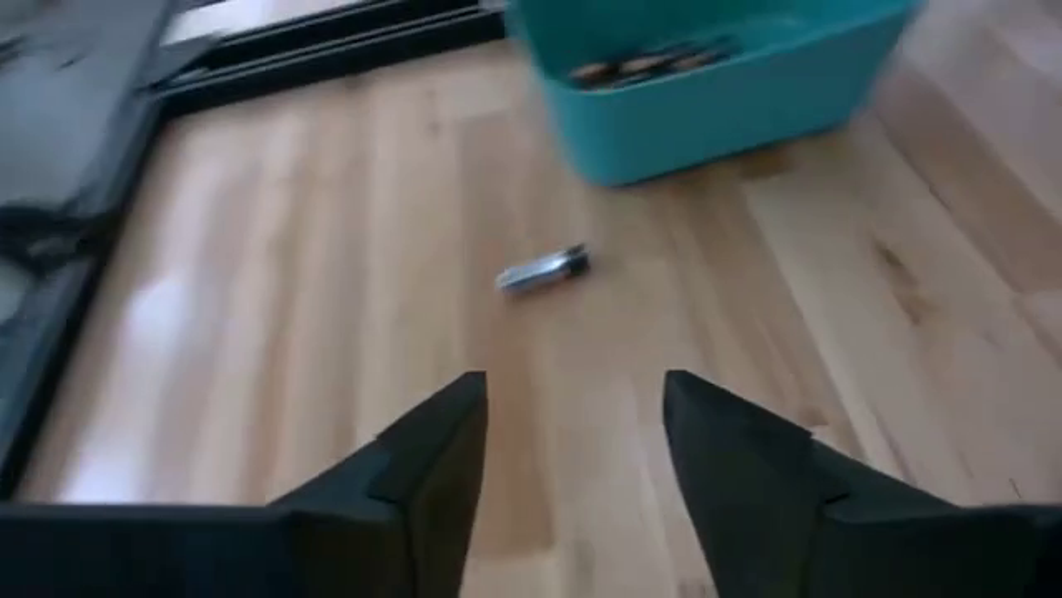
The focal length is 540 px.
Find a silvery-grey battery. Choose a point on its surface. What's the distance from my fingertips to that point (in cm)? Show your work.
Where the fingertips would meet: at (584, 397), depth ~ 11.0 cm
Silvery-grey battery: at (566, 264), depth ~ 29.1 cm
Ahead = object depth - fingertip depth = 29.1 - 11.0 = 18.1 cm
Right of the fingertips ~ 0.7 cm
Down from the fingertips ~ -4.0 cm
Straight-line distance = sqrt(ahead**2 + right**2 + down**2) = sqrt(18.1**2 + 0.7**2 + (-4.0)**2) = 18.5 cm
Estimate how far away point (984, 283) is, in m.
0.250
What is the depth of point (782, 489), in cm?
6.6
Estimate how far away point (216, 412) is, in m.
0.286
